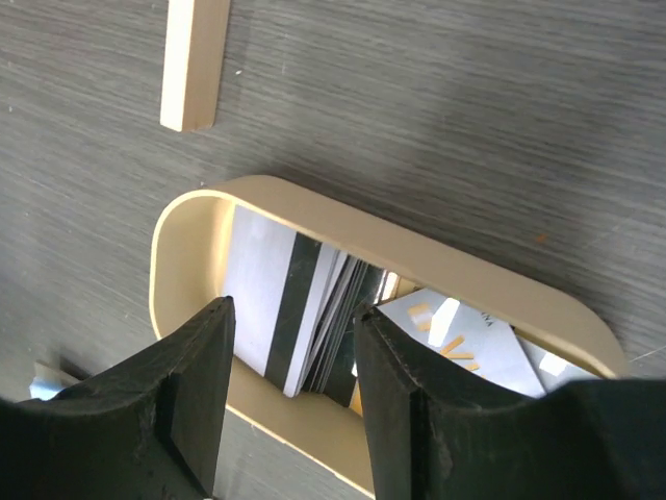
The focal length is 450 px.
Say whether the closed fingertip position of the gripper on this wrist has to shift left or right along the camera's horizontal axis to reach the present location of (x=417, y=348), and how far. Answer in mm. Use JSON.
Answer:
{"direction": "right", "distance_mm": 32}

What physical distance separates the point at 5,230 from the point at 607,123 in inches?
14.47

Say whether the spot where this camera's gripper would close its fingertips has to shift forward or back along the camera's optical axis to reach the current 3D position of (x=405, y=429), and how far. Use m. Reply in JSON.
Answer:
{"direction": "back", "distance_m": 0.071}

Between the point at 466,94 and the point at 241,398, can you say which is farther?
the point at 241,398

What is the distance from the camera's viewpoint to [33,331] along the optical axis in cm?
34.3

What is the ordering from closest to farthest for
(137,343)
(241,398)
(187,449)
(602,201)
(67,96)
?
(187,449), (602,201), (241,398), (67,96), (137,343)

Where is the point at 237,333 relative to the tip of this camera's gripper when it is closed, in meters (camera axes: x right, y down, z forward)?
(-0.033, 0.021, 0.066)

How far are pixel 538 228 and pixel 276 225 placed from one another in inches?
3.86

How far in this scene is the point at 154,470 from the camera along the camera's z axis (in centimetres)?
6.7

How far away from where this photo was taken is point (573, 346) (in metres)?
0.129

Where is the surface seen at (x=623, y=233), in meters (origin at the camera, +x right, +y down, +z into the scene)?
(0.096, -0.005, 0.155)

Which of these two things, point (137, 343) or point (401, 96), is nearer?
point (401, 96)

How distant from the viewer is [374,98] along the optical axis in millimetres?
174

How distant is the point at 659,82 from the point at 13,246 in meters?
0.380

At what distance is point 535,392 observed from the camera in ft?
0.555

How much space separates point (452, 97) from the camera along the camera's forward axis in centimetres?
16.3

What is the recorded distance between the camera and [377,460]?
0.105 metres

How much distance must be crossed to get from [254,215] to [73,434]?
0.146m

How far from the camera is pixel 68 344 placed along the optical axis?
327mm

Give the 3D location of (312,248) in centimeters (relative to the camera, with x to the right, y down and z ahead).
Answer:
(-0.8, -0.1, 18.0)

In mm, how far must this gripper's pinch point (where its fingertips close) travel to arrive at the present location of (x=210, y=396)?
46

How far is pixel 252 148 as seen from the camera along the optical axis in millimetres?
203

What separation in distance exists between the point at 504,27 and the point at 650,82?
1.81 inches

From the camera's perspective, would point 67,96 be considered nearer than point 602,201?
No

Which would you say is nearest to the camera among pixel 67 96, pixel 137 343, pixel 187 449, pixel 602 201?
pixel 187 449

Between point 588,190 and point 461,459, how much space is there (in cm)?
12.9

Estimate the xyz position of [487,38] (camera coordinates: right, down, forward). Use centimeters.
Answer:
(5.1, -7.0, 15.2)
